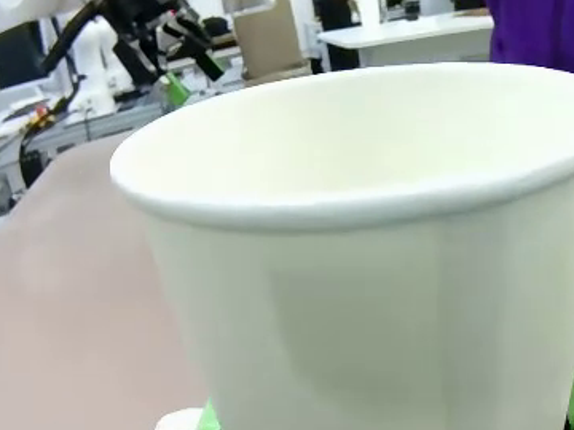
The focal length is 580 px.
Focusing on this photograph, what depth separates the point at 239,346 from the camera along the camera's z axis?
2.98 inches

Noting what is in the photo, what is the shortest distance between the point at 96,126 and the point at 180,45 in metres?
1.696

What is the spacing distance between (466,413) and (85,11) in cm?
65.3

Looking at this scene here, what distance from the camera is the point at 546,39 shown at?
46.6 centimetres

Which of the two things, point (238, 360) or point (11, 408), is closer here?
point (238, 360)

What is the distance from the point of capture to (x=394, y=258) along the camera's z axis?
6.1 cm

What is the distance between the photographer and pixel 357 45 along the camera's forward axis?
1740 mm

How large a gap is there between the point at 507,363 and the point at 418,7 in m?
5.545

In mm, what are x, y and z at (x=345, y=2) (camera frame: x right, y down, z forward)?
(443, -1733, 4503)

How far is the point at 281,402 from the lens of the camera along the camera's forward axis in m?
0.077

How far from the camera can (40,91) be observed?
325.5 centimetres

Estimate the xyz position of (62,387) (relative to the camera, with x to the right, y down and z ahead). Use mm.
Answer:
(-143, 107, 336)

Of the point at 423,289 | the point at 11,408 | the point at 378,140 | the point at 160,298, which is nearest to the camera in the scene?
the point at 423,289

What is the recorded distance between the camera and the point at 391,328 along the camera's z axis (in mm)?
66

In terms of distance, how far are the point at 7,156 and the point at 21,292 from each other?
2138mm

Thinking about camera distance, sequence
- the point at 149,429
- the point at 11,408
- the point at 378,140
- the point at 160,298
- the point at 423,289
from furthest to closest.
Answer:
the point at 160,298, the point at 11,408, the point at 149,429, the point at 378,140, the point at 423,289

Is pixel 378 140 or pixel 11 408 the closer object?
pixel 378 140

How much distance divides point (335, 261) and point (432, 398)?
0.081ft

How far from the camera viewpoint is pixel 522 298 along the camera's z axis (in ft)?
0.220

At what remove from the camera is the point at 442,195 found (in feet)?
0.191

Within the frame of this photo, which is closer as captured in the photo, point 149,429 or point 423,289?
point 423,289

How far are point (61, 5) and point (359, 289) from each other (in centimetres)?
75.2

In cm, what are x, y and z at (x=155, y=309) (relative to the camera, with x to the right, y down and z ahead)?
(-9.5, 6.7, 40.7)
